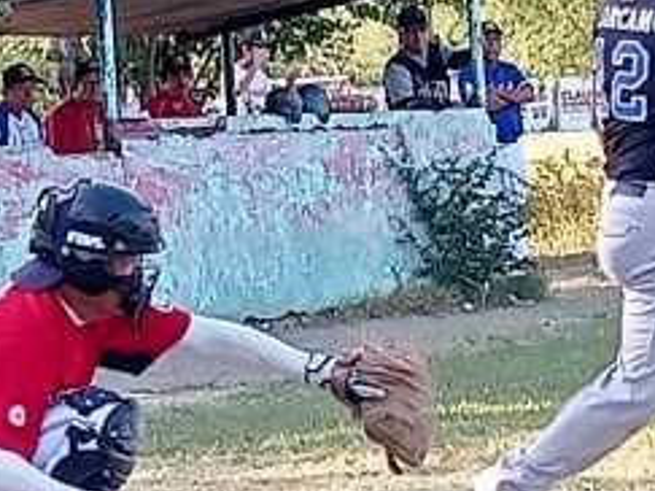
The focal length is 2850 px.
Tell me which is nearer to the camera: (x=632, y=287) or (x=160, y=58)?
(x=632, y=287)

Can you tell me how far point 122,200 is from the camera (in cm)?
708

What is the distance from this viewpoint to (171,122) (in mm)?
20993

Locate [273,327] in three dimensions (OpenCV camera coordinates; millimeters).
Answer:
(-371, 567, 19683)

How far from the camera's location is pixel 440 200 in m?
21.3

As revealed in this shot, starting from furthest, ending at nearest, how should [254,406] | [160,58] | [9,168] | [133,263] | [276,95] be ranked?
[160,58] > [276,95] > [9,168] > [254,406] > [133,263]

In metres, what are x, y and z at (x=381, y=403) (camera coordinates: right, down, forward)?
(0.14, 0.42, 7.51)

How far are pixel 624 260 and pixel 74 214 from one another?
187 centimetres

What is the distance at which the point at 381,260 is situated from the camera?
69.2 feet

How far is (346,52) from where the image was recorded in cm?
3078

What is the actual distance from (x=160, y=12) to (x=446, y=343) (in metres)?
7.57

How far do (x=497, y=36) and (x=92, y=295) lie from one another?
16978mm

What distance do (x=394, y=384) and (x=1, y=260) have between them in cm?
1090

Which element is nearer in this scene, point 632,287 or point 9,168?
point 632,287

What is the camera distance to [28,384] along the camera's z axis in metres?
7.09

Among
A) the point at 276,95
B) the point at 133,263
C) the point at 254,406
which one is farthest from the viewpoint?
the point at 276,95

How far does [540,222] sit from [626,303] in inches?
832

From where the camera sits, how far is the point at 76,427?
7.26 metres

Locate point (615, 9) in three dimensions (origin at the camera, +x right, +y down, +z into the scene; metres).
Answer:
(0.84, -0.69, 8.26)

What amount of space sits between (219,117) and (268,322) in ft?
8.01

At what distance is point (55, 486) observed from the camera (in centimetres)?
711

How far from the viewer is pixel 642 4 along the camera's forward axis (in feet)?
26.7

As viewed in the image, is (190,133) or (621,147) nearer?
(621,147)
